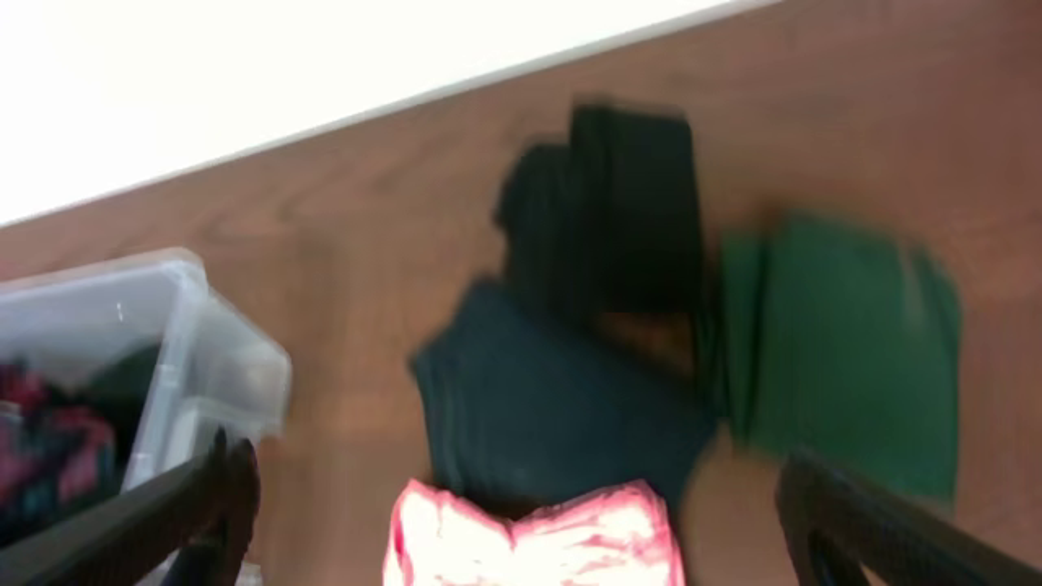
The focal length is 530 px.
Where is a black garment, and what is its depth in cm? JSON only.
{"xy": [559, 422], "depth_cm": 34.8}
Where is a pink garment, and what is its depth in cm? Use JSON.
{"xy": [598, 539], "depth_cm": 29.3}
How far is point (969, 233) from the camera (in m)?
0.37
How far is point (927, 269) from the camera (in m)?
0.33
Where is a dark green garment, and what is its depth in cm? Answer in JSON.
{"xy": [840, 303], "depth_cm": 30.0}
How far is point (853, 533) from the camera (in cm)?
7.4
